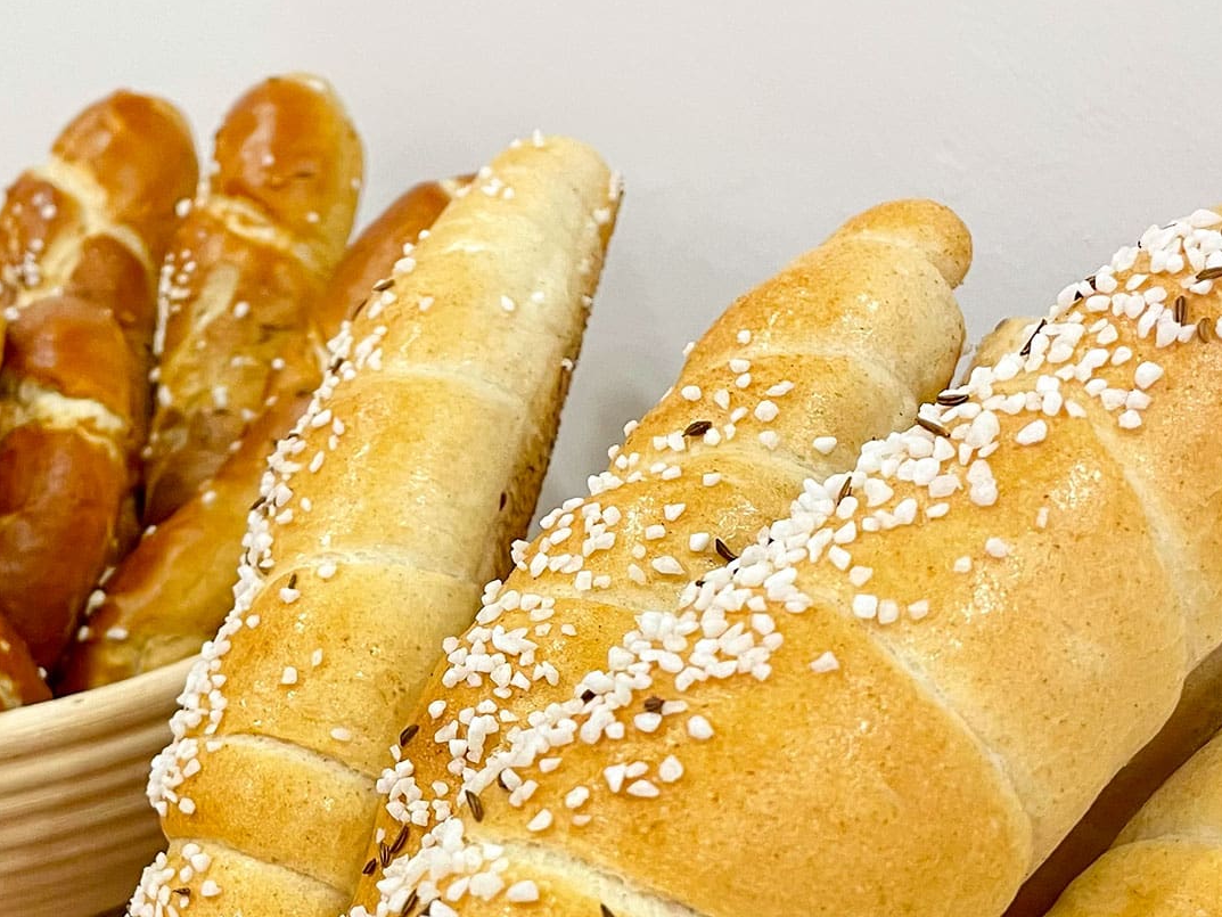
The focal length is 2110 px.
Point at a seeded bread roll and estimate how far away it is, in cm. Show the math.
Pixel: (70, 368)
Opposite edges: (31, 654), (124, 92)
Size in the image = √((124 − 31)² + (654 − 92)²) = 570 px
Actual size ≈ 16.5 cm
Distance = focal length × actual size ÷ size in the image = 2110 × 16.5 ÷ 570 = 61.1 cm
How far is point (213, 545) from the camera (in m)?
0.591
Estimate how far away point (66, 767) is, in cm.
55.1
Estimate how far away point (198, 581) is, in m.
0.588
